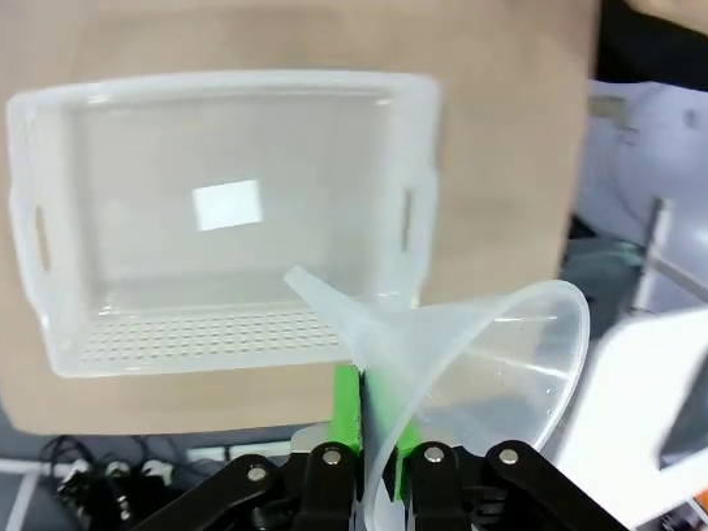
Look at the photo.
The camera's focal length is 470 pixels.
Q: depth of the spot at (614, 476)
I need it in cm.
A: ~68.8 centimeters
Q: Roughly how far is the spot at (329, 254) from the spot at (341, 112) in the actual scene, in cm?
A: ~12.1 centimeters
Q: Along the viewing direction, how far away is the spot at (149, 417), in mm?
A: ~427 millimeters
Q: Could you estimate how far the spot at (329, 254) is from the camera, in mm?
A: ~405 millimeters
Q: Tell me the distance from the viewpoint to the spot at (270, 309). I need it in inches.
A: ~16.2 inches
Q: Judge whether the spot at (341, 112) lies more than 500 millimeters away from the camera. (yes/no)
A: No
